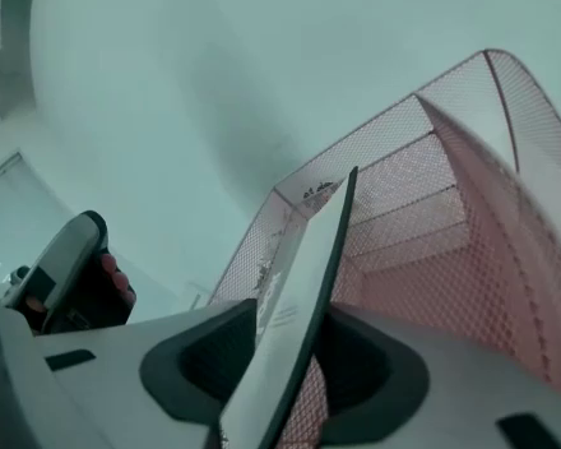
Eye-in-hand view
| depth to the spot at (283, 47) | 30.4 centimeters |
| depth gap the spot at (212, 230) vs the spot at (324, 89) | 42.3 centimeters |
| Distance (the spot at (161, 301), the spot at (283, 47)) | 137.1 centimeters |
| the spot at (204, 129) or the spot at (161, 301) in front | the spot at (204, 129) |
| range the spot at (412, 74) to the spot at (212, 230) | 80.4 centimeters |
